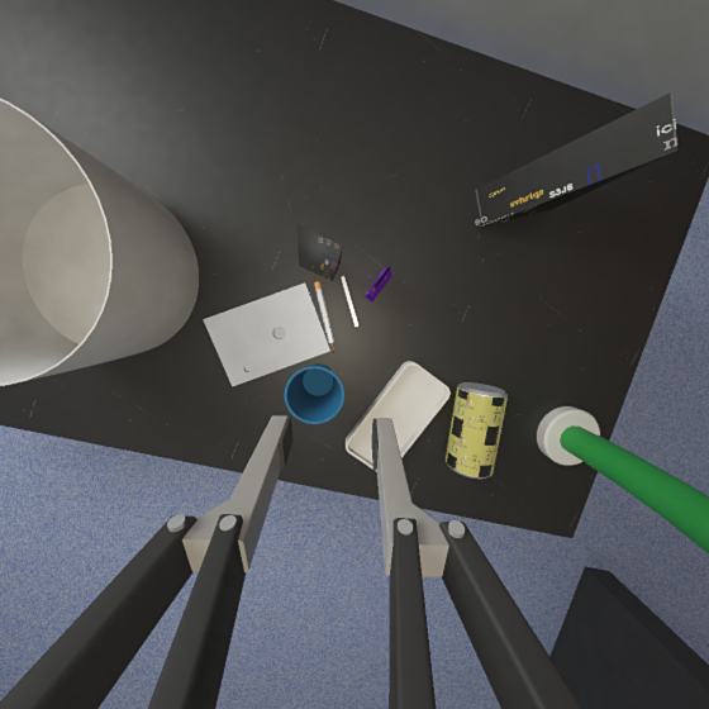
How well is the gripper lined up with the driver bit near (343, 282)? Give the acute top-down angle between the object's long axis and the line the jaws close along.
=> About 72 degrees
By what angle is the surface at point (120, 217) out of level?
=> About 90 degrees
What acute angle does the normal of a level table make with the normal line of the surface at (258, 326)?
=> About 0 degrees
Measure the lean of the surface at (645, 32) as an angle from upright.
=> About 0 degrees
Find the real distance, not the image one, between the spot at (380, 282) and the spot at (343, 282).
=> About 0.055m
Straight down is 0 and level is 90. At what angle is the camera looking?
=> About 9 degrees
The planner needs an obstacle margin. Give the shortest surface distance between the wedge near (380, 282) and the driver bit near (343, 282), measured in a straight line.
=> About 0.018m
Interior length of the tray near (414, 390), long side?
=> About 0.159m
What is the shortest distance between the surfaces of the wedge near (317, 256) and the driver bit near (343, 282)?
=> About 0.007m
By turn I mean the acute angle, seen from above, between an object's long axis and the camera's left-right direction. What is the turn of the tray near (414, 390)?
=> About 53 degrees
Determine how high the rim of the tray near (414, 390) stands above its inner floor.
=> About 0.012m
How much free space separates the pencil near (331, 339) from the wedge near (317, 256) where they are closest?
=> About 0.009m
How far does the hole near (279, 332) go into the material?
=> About 0.009m
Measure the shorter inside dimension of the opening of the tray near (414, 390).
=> About 0.076m
